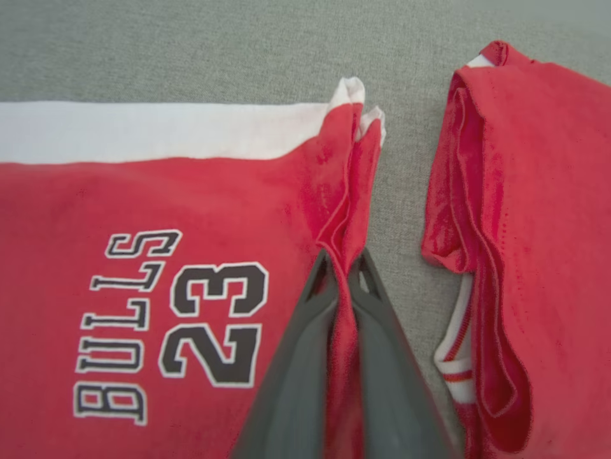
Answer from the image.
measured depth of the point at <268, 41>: 18.4cm
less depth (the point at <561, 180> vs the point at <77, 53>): The point at <561, 180>
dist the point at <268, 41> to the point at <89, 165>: 11.7cm
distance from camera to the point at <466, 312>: 12.4cm
